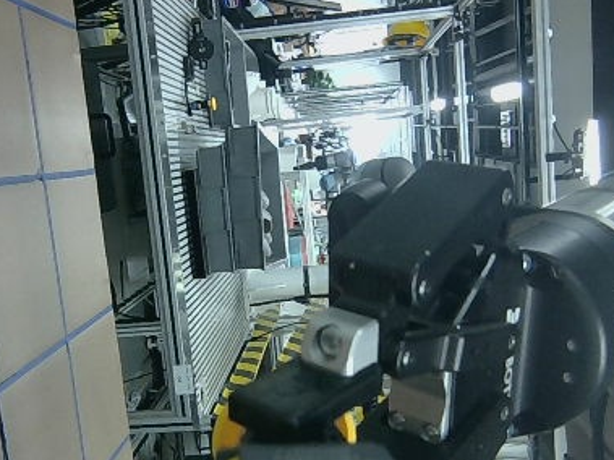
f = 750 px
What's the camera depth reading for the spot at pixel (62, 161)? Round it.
About 110 cm.
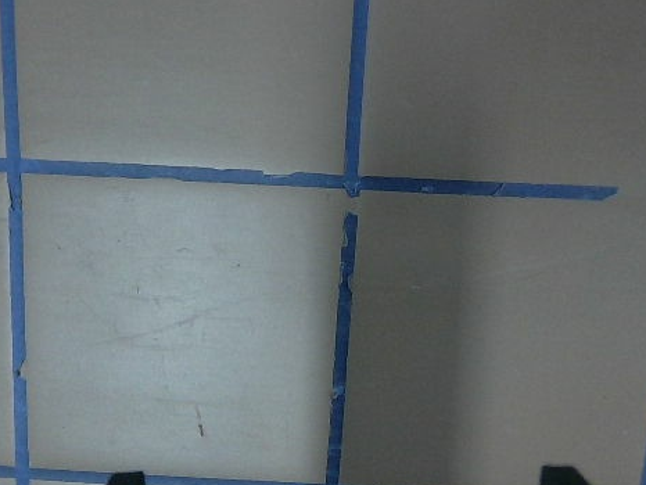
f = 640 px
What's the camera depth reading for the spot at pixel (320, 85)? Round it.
About 44 cm.
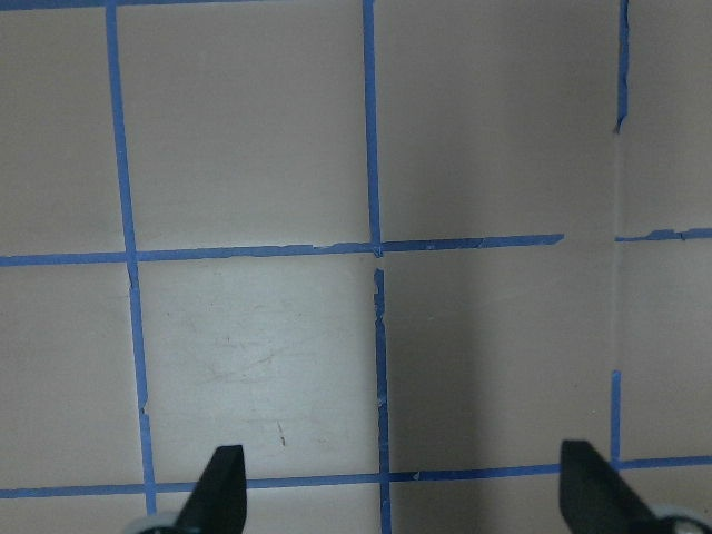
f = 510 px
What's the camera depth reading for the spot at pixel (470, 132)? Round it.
About 50 cm.
